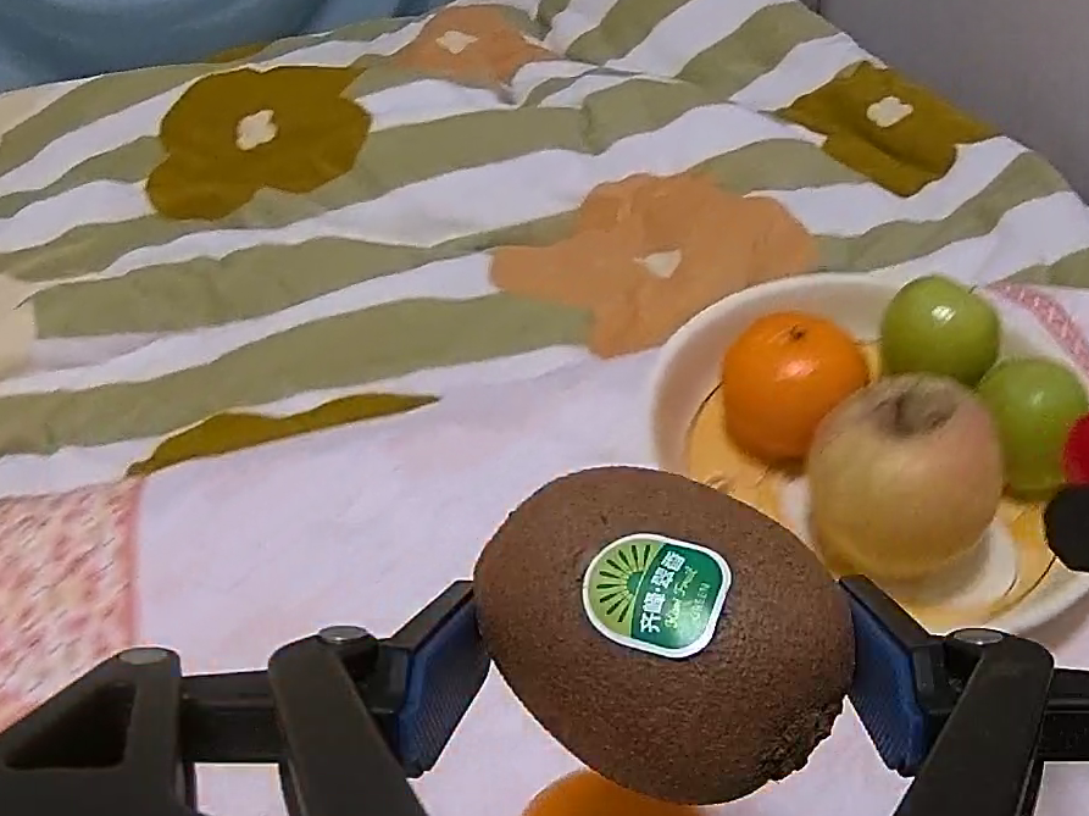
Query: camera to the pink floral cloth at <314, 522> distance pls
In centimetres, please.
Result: Approx. 35 centimeters.
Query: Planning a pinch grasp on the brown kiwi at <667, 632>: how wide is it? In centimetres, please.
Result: Approx. 6 centimeters.
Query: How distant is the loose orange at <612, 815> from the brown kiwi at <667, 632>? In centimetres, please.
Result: Approx. 13 centimeters.
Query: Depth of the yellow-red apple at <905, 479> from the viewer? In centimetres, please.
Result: Approx. 29 centimeters.
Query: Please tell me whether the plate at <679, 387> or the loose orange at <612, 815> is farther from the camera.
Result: The plate.
